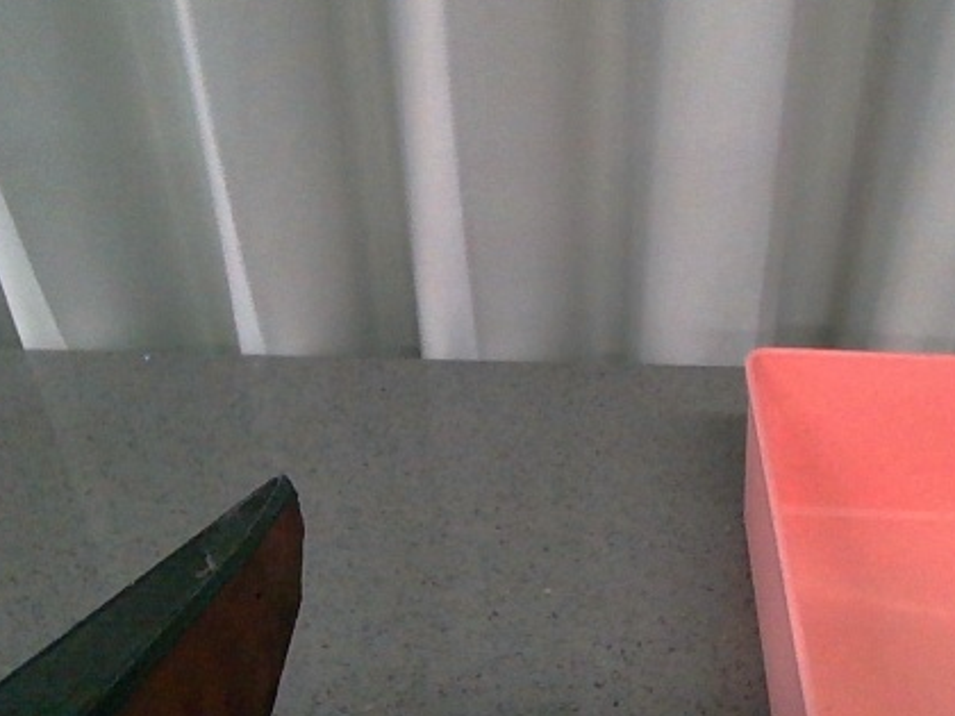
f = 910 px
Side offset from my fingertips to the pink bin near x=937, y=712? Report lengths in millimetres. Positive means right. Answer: 152
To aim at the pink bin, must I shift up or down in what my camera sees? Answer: down
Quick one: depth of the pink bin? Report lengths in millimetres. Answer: 411
